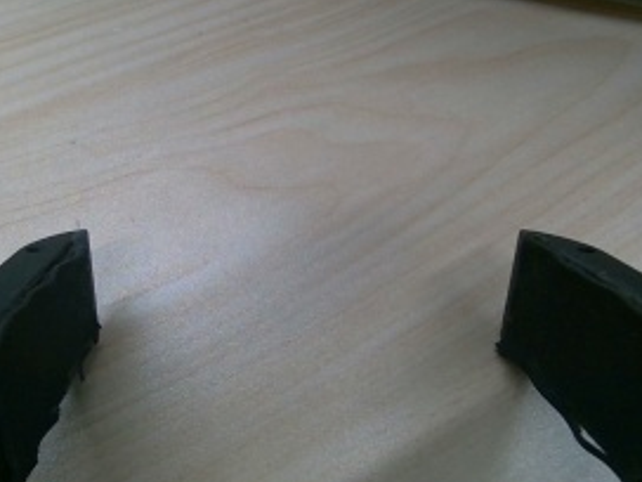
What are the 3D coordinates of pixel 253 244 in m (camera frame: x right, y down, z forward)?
(-0.015, 0.001, 0.112)

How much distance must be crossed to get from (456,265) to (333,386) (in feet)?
0.12

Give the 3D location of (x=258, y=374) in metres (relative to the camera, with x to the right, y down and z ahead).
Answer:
(-0.012, 0.026, 0.099)

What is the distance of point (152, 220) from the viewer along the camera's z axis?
0.11 m

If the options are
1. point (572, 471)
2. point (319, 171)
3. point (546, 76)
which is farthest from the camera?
point (546, 76)

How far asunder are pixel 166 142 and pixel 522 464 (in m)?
0.10

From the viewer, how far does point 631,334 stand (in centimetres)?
7.0

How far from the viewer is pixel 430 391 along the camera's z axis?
0.333 feet

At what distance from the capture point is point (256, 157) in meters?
0.12

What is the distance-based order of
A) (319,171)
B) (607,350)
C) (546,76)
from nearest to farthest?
(607,350), (319,171), (546,76)

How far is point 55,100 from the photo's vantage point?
0.406 ft

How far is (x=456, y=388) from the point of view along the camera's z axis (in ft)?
0.34

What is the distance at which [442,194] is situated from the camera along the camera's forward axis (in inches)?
4.81

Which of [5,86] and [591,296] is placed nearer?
[591,296]

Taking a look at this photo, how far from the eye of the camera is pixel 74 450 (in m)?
0.09

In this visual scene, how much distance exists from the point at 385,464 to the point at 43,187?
94mm

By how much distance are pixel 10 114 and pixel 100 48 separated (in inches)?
1.20

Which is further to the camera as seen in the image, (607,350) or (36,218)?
(36,218)

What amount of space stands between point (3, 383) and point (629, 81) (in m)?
0.16

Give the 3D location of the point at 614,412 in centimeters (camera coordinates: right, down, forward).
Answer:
(3.8, 2.2, 7.3)

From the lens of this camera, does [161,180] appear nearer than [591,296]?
No

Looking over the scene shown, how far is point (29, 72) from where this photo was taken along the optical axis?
127 millimetres

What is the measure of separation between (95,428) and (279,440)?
1.35 inches
